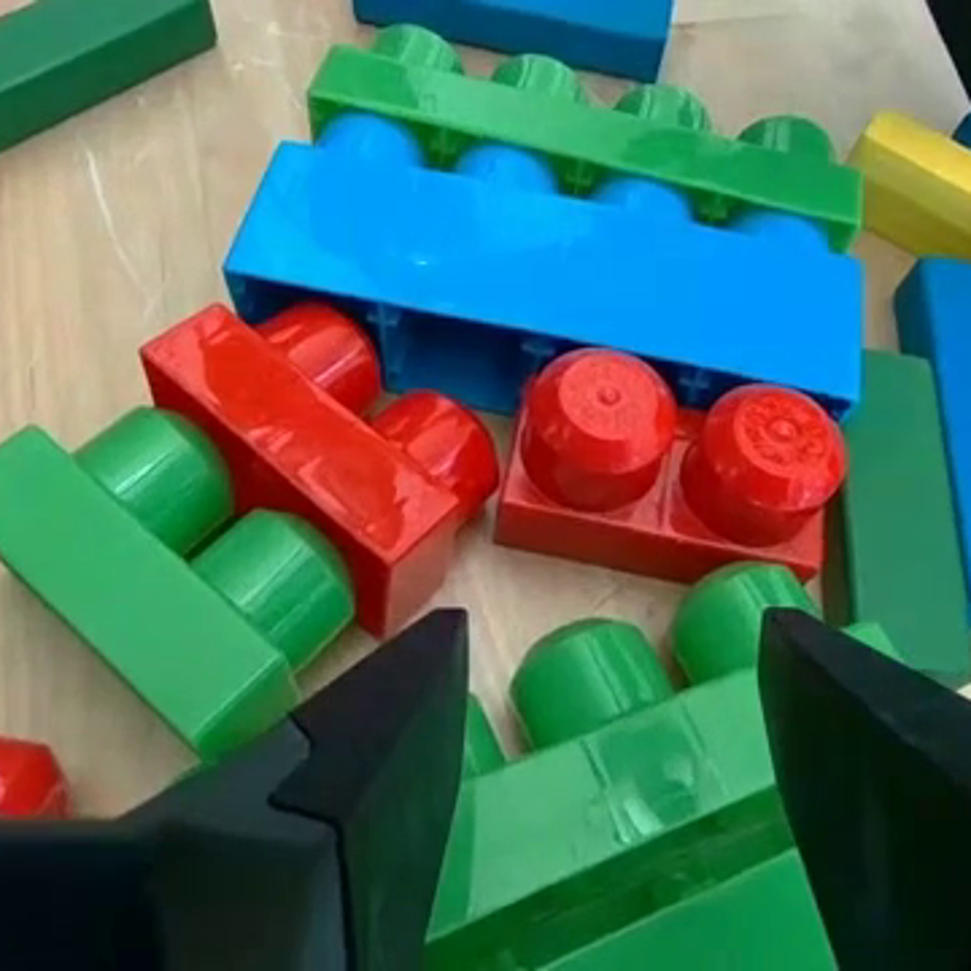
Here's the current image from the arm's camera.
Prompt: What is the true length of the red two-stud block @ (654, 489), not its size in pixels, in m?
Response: Maybe 0.057 m.

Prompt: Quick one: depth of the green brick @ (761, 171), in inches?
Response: 7.7 in or so.

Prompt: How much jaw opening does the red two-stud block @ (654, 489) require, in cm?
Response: It's about 3.4 cm across.

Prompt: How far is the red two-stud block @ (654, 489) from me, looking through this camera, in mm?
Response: The camera is 168 mm from the red two-stud block @ (654, 489).

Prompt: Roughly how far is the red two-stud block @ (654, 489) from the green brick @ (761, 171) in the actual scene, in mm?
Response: About 82 mm apart.

